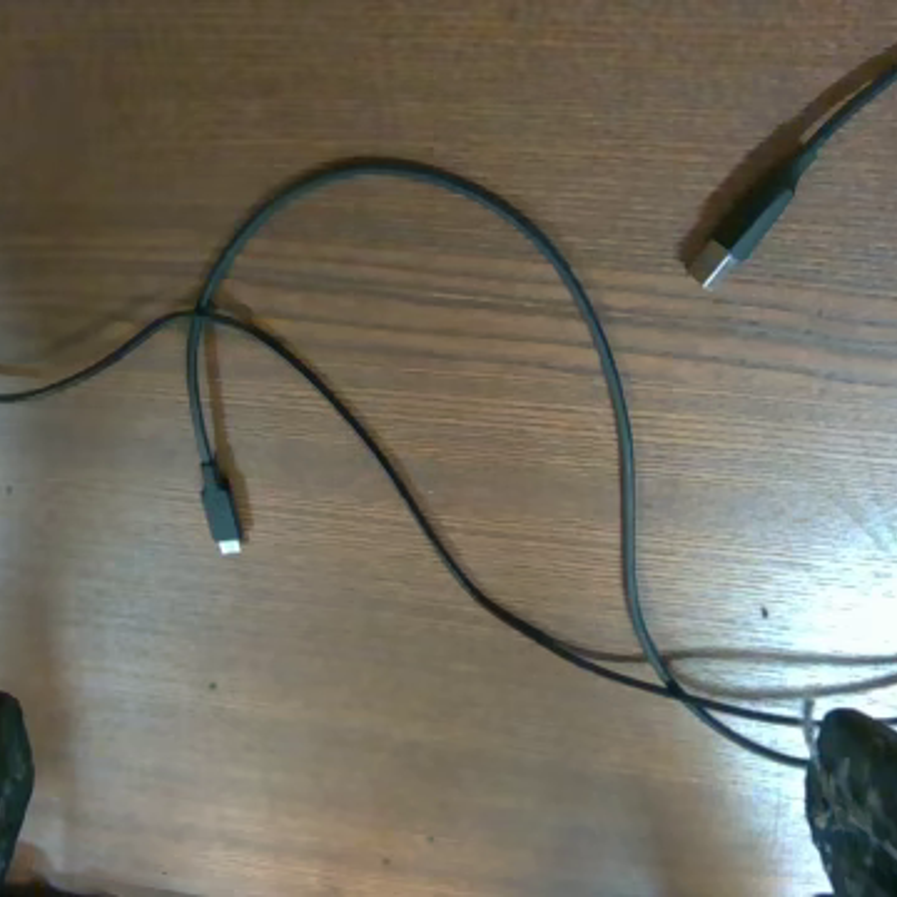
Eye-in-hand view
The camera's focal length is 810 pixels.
Prompt: if the hand moves 4 inches straight ahead, does it still fall short of the small plug at [215, 484]
Response: yep

Prompt: Follow the gripper's pointing line: does it get within 2 inches of the small plug at [215, 484]?
Response: nope

